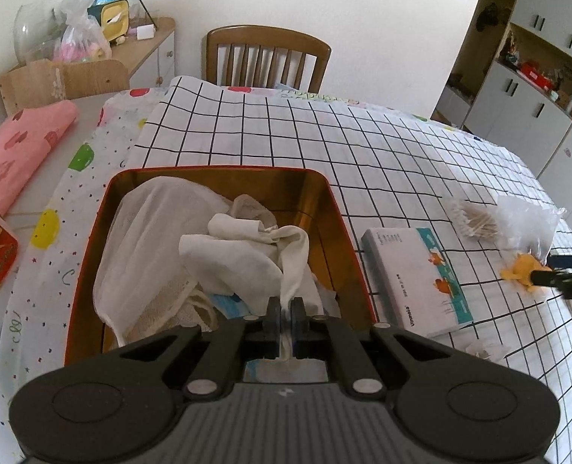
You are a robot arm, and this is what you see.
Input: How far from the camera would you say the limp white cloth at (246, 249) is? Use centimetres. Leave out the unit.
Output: 14.8
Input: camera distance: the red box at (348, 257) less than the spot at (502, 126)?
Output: yep
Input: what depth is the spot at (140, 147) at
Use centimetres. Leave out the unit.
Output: 30.2
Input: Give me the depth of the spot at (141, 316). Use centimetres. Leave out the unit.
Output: 13.7
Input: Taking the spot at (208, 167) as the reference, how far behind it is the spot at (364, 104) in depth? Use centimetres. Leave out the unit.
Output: 28.8
